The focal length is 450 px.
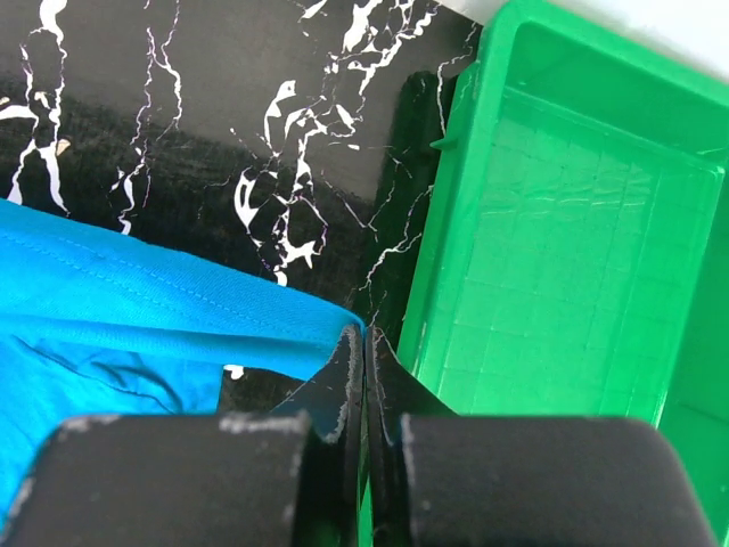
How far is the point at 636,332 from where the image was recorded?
0.31m

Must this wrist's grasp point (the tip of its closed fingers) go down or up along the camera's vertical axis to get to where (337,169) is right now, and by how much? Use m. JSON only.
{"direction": "up", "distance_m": 0.079}

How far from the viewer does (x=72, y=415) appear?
0.21 metres

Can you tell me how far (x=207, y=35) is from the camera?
8.48 inches

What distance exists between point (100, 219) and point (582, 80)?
10.10 inches

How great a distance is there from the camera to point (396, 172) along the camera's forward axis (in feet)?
0.83

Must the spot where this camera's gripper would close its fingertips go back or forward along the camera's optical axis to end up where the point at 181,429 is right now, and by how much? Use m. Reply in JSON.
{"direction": "back", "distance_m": 0.115}

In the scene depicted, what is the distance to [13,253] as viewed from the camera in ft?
0.54

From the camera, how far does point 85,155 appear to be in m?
0.21

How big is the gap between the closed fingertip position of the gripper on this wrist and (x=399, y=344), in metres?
0.11

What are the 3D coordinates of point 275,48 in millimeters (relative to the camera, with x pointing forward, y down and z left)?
(225, -117, 48)

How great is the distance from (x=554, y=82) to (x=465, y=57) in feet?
0.17

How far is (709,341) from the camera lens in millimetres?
309

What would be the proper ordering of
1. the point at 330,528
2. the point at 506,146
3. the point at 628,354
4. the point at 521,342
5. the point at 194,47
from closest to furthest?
the point at 330,528, the point at 194,47, the point at 506,146, the point at 521,342, the point at 628,354

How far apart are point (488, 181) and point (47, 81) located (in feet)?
0.75

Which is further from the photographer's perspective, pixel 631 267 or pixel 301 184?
pixel 631 267

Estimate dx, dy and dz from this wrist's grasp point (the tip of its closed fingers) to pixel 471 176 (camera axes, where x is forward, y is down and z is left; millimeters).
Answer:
(49, -65, -47)

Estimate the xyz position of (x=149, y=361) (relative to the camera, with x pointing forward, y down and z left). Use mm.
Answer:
(222, 42, 110)

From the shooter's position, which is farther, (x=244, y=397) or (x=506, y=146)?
(x=506, y=146)

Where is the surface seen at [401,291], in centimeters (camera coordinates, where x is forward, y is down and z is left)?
(26.2, 0.7, -1.9)

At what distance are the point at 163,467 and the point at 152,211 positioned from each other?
213 millimetres

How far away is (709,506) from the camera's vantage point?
0.29 metres

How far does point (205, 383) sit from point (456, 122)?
0.19 metres

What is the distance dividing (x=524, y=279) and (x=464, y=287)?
0.04 metres

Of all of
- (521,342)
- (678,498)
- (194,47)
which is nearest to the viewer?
(678,498)

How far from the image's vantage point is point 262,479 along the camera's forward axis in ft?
0.10
